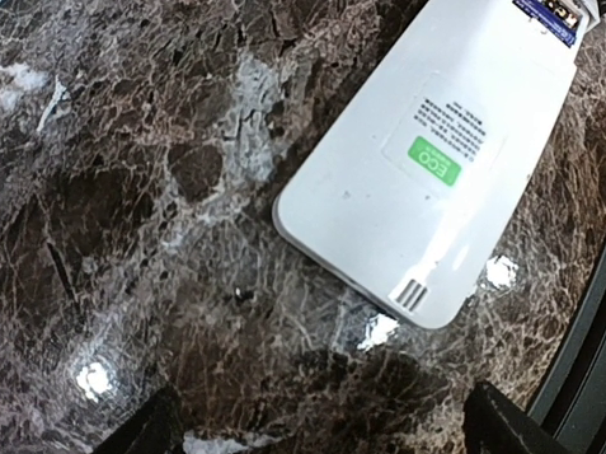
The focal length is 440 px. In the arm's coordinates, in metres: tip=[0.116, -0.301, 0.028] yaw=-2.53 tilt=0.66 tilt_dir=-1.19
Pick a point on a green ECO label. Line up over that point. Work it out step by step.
Green ECO label: at (423, 151)
Spot straight below the gripper: (314, 391)
Offset right in the picture ≈ 0.027 m
Offset up in the picture ≈ 0.063 m
Picture right, in the arm's axes = (cos(yaw), sin(yaw)) = (cos(-2.53), sin(-2.53)) = (-0.819, -0.574)
Picture up, in the arm's axes = (-sin(yaw), cos(yaw)) = (0.574, -0.819)
Move = offset right × picture right + offset up × picture up = 0.027 × (-0.819, -0.574) + 0.063 × (0.574, -0.819) = (0.014, -0.067) m
Goal = tip + move = (0.116, -0.301) + (0.014, -0.067) = (0.130, -0.368) m
Length of the move = √(0.014² + (-0.067)²) = 0.068 m
Lined up already (within 0.02 m)? 0.068 ≥ 0.02, so no
